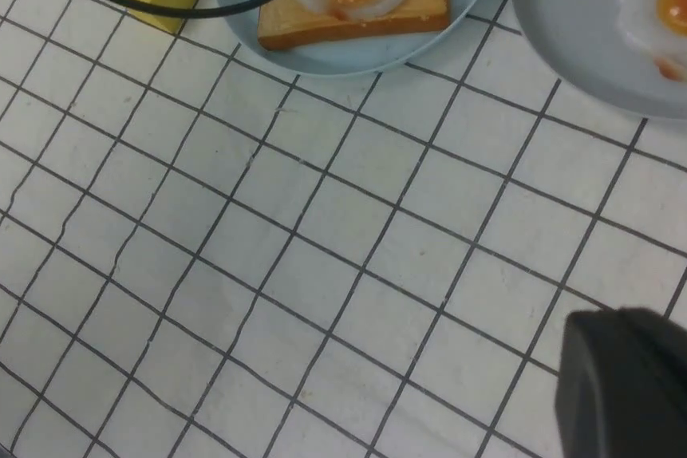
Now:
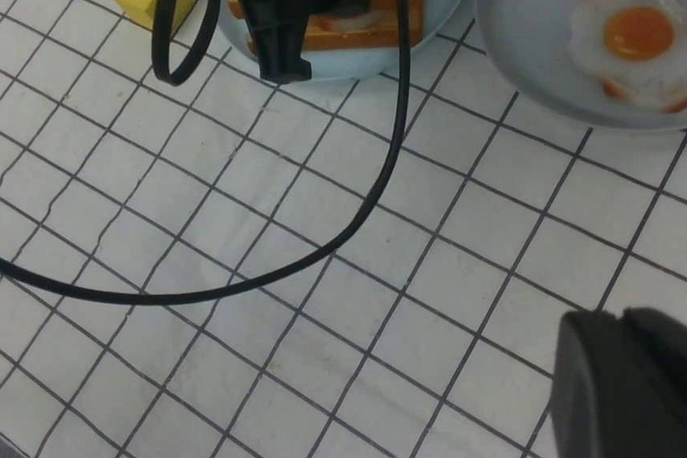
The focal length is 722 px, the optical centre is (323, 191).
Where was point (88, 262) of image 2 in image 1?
[106, 285]
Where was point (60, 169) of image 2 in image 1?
[71, 184]
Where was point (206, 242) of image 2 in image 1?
[226, 259]
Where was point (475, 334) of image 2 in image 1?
[524, 357]
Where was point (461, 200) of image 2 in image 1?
[501, 205]
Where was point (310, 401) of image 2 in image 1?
[347, 433]
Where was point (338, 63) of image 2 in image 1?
[358, 55]
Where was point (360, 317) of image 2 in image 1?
[395, 339]
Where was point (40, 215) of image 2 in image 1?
[54, 235]
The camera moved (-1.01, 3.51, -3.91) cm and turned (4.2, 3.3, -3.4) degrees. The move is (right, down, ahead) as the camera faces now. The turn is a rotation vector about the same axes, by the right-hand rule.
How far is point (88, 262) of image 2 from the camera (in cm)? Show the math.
Same point in image 1: (106, 285)
Lens distortion: small
With the camera's turn undone = (106, 285) rotated by (-4.2, -3.3, 3.4) degrees = (50, 327)
Shift in y = 327 - 262 = 65 px
Pixels from centre = 327 - 191 = 136 px
Depth = (focal length × move down - pixels from centre × move ahead) / shift = (722 × 3.51 - 136 × (-3.91)) / 65 = (2534.22 - (-531.76)) / 65 = 3065.98 / 65 = 47.2 cm
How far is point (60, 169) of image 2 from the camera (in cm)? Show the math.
Same point in image 1: (71, 184)
Lens distortion: small
With the camera's turn undone = (71, 184) rotated by (-4.2, -3.3, 3.4) degrees = (22, 221)
Shift in y = 221 - 169 = 52 px
Pixels from centre = 221 - 191 = 30 px
Depth = (focal length × move down - pixels from centre × move ahead) / shift = (722 × 3.51 - 30 × (-3.91)) / 52 = (2534.22 - (-117.3)) / 52 = 2651.52 / 52 = 51.0 cm
